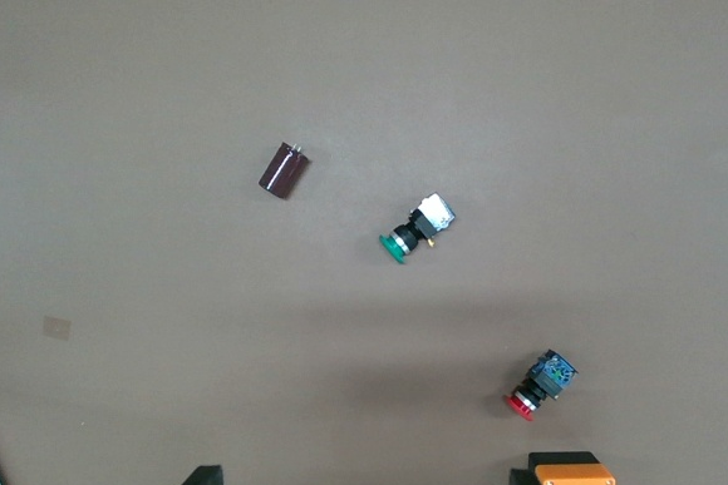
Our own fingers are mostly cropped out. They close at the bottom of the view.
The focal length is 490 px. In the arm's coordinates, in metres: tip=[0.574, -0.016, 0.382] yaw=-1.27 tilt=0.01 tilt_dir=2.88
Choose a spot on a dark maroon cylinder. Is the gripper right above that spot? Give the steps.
Dark maroon cylinder: pixel (289, 162)
Going straight down, the gripper lands at: (391, 313)
Gap right in the image: about -0.101 m
Gap up in the image: about 0.163 m
Image right, in the arm's axes = (cos(yaw), sin(yaw)) = (cos(-1.27), sin(-1.27)) = (0.296, -0.955)
Image up, in the arm's axes = (-sin(yaw), cos(yaw)) = (0.955, 0.296)
Move = gap right * image right + gap up * image up = -0.101 * (0.296, -0.955) + 0.163 * (0.955, 0.296) = (0.126, 0.145) m
Goal = tip + move = (0.574, -0.016) + (0.126, 0.145) = (0.700, 0.129) m
Distance to move = sqrt(0.126^2 + 0.145^2) = 0.192 m
Lined up (within 0.02 m)? 0.192 >= 0.02, so no
